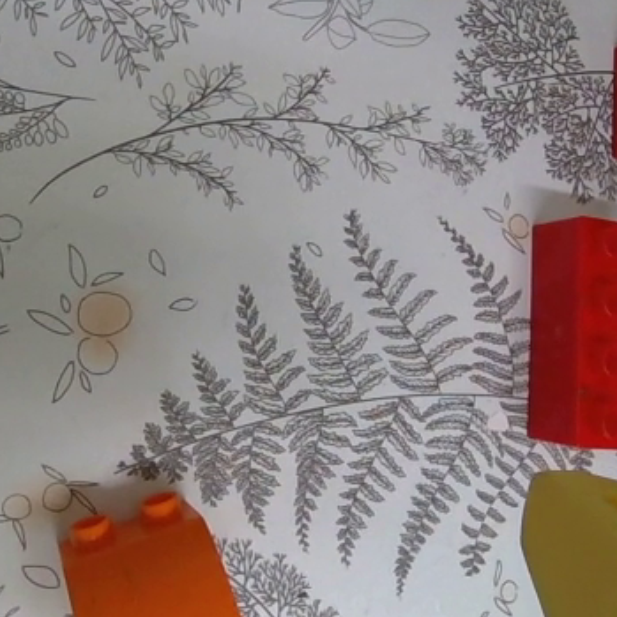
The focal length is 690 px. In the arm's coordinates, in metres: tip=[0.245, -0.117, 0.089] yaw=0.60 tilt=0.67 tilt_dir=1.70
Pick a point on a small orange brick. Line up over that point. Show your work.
Small orange brick: at (154, 589)
Where the gripper would land: (139, 440)
Offset right in the image ≈ -0.002 m
Offset up in the image ≈ -0.028 m
Image right, in the arm's axes = (cos(yaw), sin(yaw)) = (cos(0.60), sin(0.60)) = (0.825, 0.565)
Image up, in the arm's axes = (-sin(yaw), cos(yaw)) = (-0.565, 0.825)
Move = offset right × image right + offset up × image up = -0.002 × (0.825, 0.565) + (-0.028) × (-0.565, 0.825) = (0.014, -0.024) m
Target = tip + move = (0.245, -0.117) + (0.014, -0.024) = (0.259, -0.141) m
Length of the move = √(0.014² + (-0.024)²) = 0.028 m
Lined up before the move (within 0.02 m)? 0.028 ≥ 0.02, so no
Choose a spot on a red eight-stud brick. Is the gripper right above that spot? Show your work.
Red eight-stud brick: at (601, 333)
Where the gripper would land: (139, 440)
Offset right in the image ≈ 0.124 m
Offset up in the image ≈ 0.023 m
Image right, in the arm's axes = (cos(yaw), sin(yaw)) = (cos(0.60), sin(0.60)) = (0.825, 0.565)
Image up, in the arm's axes = (-sin(yaw), cos(yaw)) = (-0.565, 0.825)
Move = offset right × image right + offset up × image up = 0.124 × (0.825, 0.565) + 0.023 × (-0.565, 0.825) = (0.089, 0.089) m
Target = tip + move = (0.245, -0.117) + (0.089, 0.089) = (0.334, -0.028) m
Length of the move = √(0.089² + 0.089²) = 0.126 m
Lined up (within 0.02 m)? 0.126 ≥ 0.02, so no
